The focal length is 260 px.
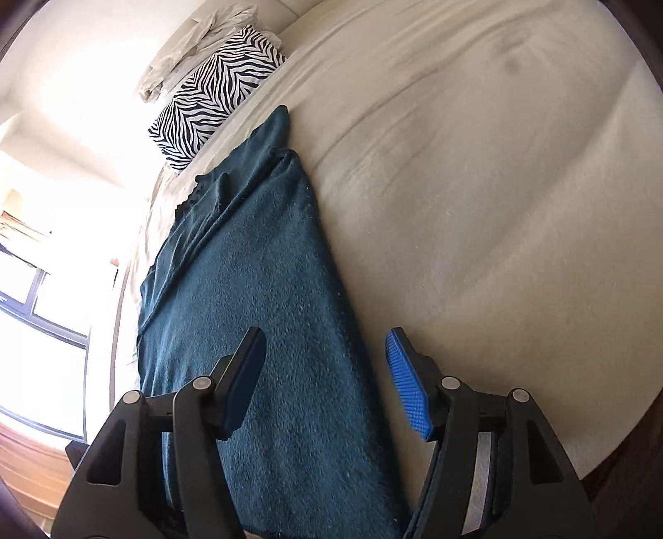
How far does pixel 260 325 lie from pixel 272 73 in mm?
757

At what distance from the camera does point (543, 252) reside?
92mm

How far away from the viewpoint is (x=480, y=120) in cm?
13.7

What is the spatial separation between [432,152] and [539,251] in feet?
0.331

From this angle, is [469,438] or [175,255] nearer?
[469,438]

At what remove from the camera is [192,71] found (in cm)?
70.5

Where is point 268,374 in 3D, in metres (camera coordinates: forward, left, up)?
(0.178, 0.043, -0.081)

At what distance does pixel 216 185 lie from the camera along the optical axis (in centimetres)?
37.1

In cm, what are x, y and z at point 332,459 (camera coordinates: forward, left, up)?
(11.9, -0.4, -11.2)

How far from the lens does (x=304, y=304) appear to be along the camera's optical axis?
7.00 inches

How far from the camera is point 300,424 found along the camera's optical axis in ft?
0.471

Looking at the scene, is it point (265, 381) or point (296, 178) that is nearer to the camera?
point (265, 381)

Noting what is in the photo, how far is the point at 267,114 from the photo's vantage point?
1.385ft

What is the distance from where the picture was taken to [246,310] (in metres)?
0.224

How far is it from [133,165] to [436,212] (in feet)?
9.026

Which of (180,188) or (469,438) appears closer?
(469,438)

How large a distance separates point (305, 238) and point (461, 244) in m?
0.116

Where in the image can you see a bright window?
(37,324)
